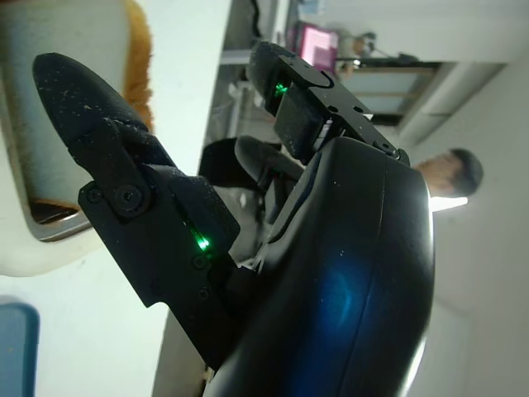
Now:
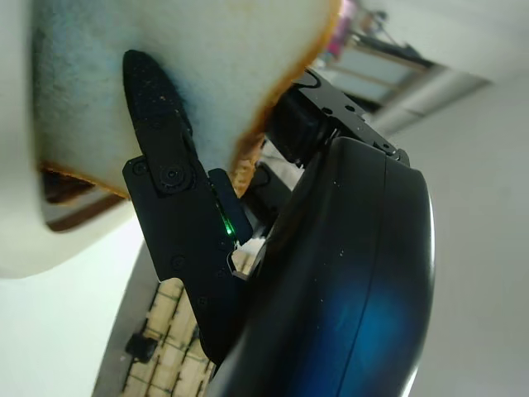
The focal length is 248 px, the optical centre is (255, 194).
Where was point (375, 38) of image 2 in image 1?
[370, 57]
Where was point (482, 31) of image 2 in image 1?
[479, 19]
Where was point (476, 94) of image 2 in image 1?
[497, 79]
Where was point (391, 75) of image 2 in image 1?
[401, 85]
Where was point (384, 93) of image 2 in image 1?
[401, 103]
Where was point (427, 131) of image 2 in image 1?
[458, 128]
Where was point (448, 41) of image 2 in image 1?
[448, 39]
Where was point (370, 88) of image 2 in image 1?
[383, 102]
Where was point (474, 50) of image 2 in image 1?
[478, 38]
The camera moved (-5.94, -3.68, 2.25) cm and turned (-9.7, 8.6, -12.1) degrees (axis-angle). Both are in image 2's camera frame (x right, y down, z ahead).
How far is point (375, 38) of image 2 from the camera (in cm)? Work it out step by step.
In image 1: (370, 57)
Lens distortion: small
Without the rotation = (370, 57) rotated by (9.7, -8.6, 12.1) degrees = (368, 34)
Disparity in x = 368 - 375 = -7 px, too small to triangulate
Depth ≈ 347.0 cm
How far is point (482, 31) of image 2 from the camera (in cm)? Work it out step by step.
In image 1: (479, 19)
Lens distortion: too large to triangulate
Depth ≈ 278.6 cm
